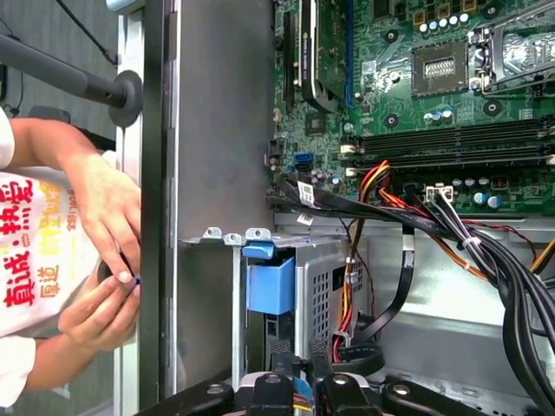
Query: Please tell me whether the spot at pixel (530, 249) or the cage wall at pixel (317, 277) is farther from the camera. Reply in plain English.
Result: The spot at pixel (530, 249) is further.
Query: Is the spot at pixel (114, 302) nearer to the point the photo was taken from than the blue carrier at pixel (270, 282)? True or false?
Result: False
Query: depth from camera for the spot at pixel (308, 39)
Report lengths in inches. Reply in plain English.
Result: Estimated at 10.3 inches.
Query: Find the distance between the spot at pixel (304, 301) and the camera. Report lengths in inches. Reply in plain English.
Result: Somewhere near 8.0 inches.
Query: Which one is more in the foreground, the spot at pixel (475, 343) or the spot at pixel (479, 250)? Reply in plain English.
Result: The nearer one is the spot at pixel (479, 250).
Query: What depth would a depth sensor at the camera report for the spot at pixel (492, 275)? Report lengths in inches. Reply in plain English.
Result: Roughly 7.8 inches.
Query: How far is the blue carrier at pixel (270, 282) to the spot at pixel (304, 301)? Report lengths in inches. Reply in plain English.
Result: They're about 1.0 inches apart.
